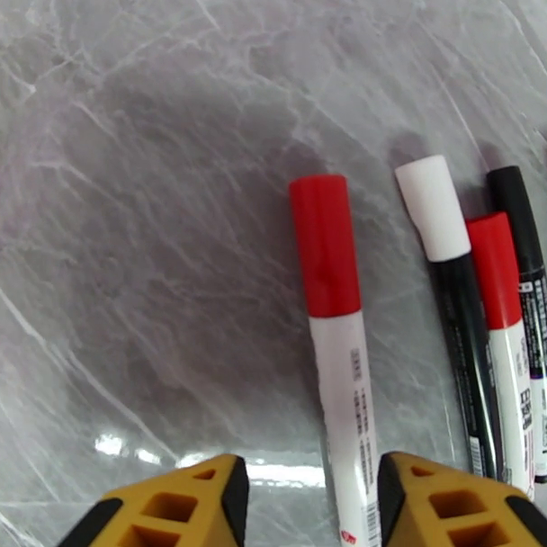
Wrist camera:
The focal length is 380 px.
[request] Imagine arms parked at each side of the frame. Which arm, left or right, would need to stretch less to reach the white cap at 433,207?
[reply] Right.
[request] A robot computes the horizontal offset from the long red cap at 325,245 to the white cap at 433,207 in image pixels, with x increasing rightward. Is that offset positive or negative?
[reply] Positive.
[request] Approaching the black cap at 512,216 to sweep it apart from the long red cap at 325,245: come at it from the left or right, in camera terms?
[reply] Left.
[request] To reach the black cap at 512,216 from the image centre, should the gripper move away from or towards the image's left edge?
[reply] Away from.
